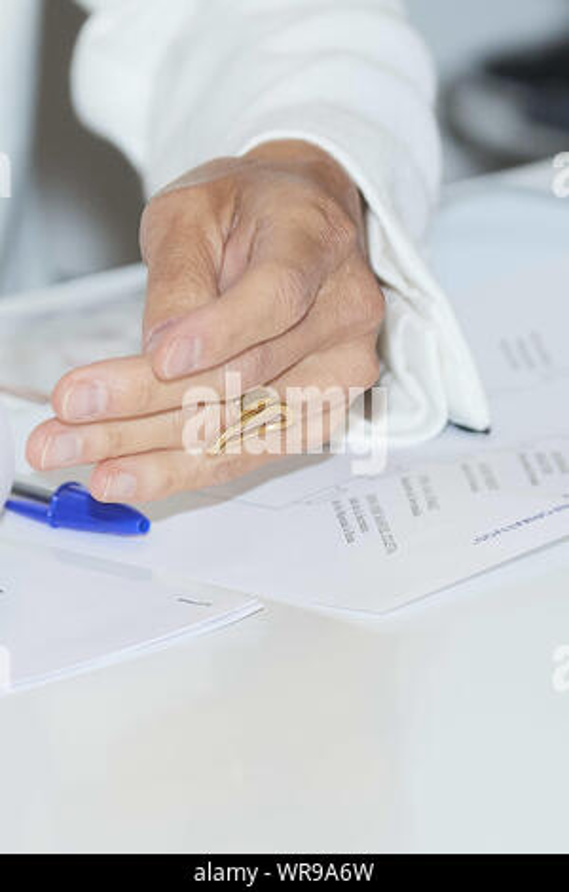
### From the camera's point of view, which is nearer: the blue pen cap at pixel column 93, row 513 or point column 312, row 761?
Point column 312, row 761.

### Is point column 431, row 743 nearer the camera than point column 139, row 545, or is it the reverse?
Point column 431, row 743.

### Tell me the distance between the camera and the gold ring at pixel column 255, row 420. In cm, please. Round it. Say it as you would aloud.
Sixty-seven centimetres.

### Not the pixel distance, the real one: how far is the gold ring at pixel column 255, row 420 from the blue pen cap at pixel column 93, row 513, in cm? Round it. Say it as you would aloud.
Five centimetres.

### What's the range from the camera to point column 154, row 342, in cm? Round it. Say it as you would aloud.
Sixty-four centimetres.

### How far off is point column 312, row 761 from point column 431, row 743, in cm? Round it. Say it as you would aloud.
Three centimetres.

